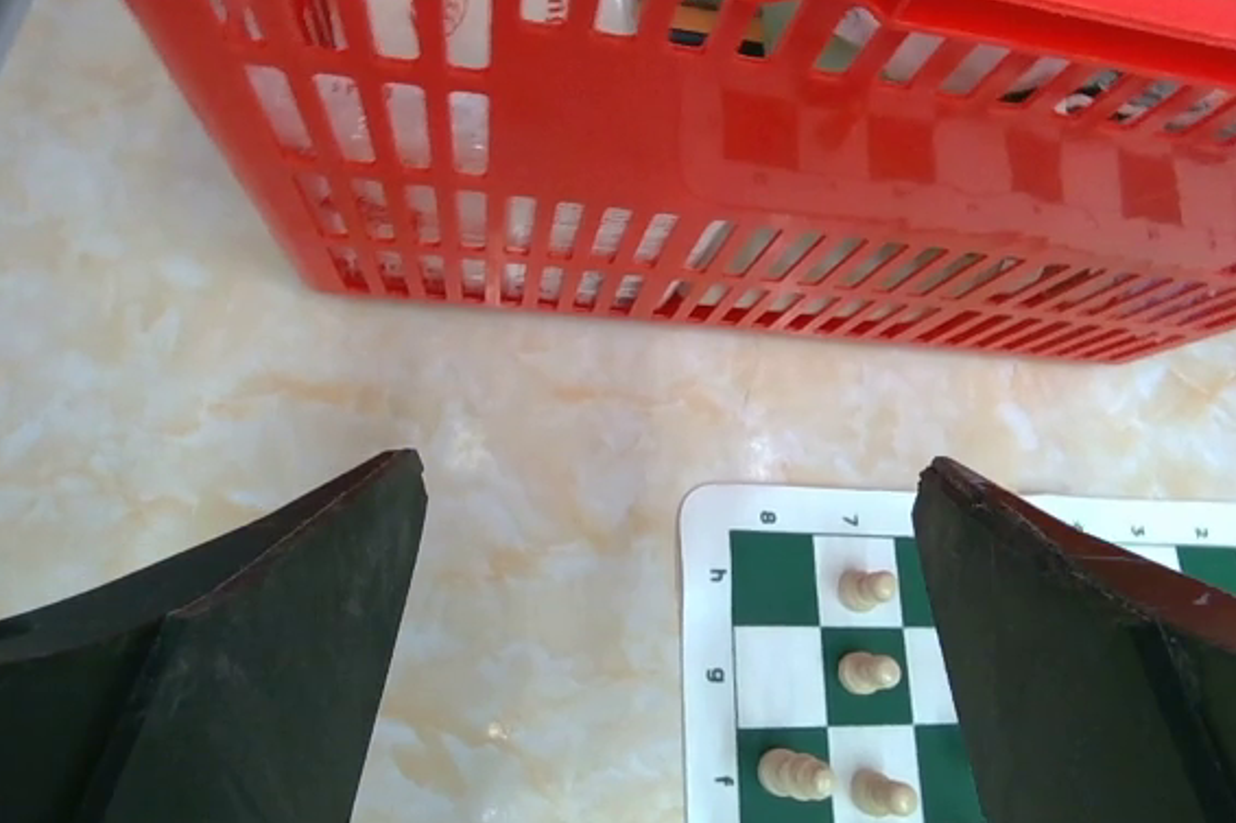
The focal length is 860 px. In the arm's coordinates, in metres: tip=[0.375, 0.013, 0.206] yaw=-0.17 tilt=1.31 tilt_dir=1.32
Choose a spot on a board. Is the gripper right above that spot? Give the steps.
Board: at (765, 549)
Spot straight below the gripper: (537, 626)
Error right in the image ≈ 0.090 m
Error up in the image ≈ 0.033 m
Image right, in the arm's axes = (cos(yaw), sin(yaw)) = (cos(-0.17), sin(-0.17)) = (0.986, -0.169)
Image up, in the arm's axes = (-sin(yaw), cos(yaw)) = (0.169, 0.986)
Move = error right × image right + error up × image up = 0.090 × (0.986, -0.169) + 0.033 × (0.169, 0.986) = (0.094, 0.017) m
Target = tip + move = (0.375, 0.013) + (0.094, 0.017) = (0.469, 0.030) m
Distance to move = √(0.094² + 0.017²) = 0.096 m
Lined up (within 0.02 m)? 0.096 ≥ 0.02, so no
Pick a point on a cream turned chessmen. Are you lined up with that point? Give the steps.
Cream turned chessmen: at (789, 773)
Spot straight below the gripper: (537, 626)
Error right in the image ≈ 0.088 m
Error up in the image ≈ -0.050 m
Image right, in the arm's axes = (cos(yaw), sin(yaw)) = (cos(-0.17), sin(-0.17)) = (0.986, -0.169)
Image up, in the arm's axes = (-sin(yaw), cos(yaw)) = (0.169, 0.986)
Move = error right × image right + error up × image up = 0.088 × (0.986, -0.169) + (-0.050) × (0.169, 0.986) = (0.078, -0.064) m
Target = tip + move = (0.375, 0.013) + (0.078, -0.064) = (0.453, -0.051) m
Distance to move = √(0.078² + (-0.064)²) = 0.101 m
Lined up (within 0.02 m)? 0.101 ≥ 0.02, so no
